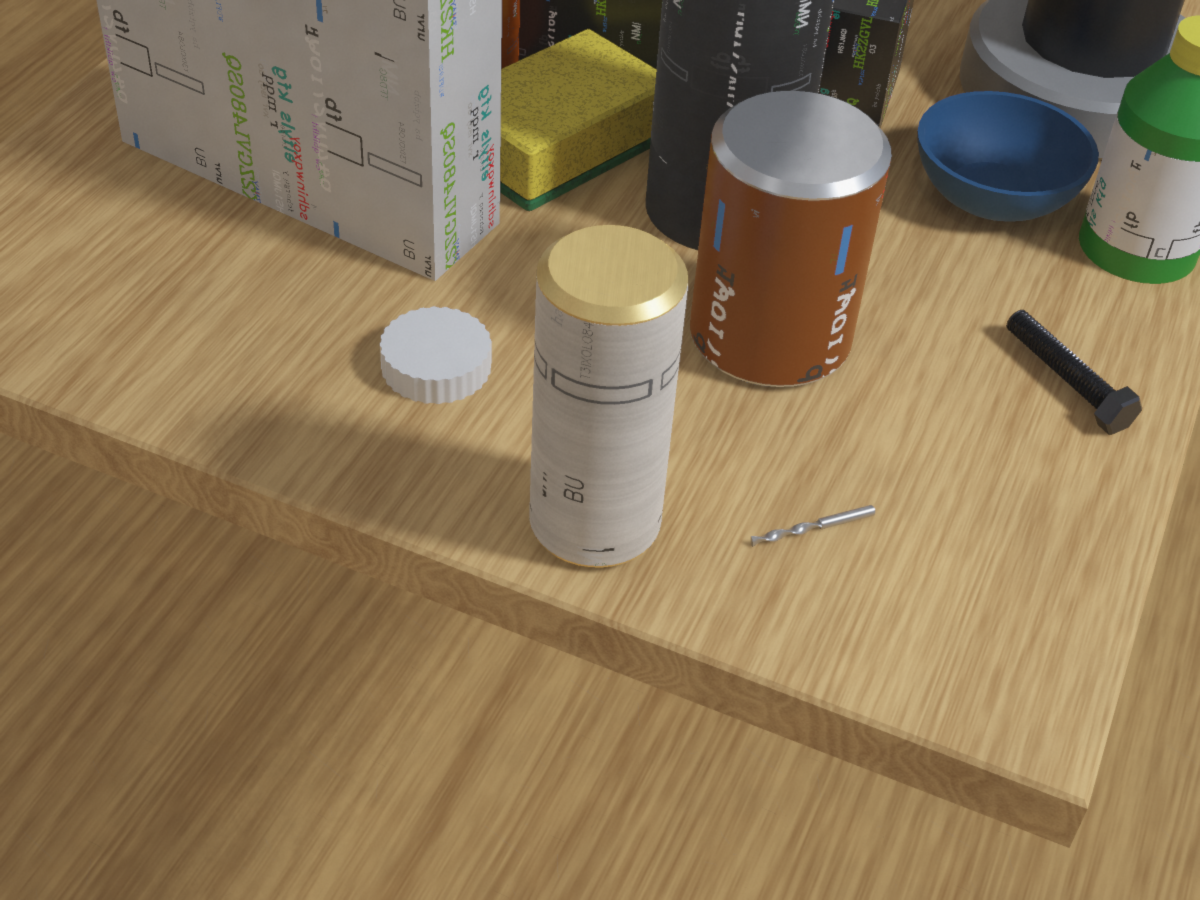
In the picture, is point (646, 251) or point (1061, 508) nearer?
point (646, 251)

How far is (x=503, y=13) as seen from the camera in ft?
2.771

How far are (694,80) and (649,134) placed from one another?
0.111 metres

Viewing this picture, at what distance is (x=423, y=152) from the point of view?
729 millimetres

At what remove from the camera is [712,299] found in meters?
0.719

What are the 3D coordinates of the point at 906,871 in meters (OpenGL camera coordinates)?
(0.270, -0.372, -1.473)

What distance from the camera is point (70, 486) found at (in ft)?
5.729

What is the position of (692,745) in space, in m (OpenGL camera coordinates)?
(0.086, -0.275, -1.556)

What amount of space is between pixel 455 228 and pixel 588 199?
0.280 ft

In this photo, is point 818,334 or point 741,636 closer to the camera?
point 741,636

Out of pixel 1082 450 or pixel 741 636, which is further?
pixel 1082 450

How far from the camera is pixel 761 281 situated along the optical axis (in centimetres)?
69.4

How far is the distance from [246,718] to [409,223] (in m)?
0.898

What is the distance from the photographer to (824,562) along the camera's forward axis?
0.667m

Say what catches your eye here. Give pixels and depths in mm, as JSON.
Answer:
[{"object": "sponge", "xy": [571, 117], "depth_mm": 814}]

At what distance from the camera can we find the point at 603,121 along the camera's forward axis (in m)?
0.819

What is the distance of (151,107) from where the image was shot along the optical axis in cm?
81.2

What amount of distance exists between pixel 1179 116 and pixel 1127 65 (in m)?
0.129
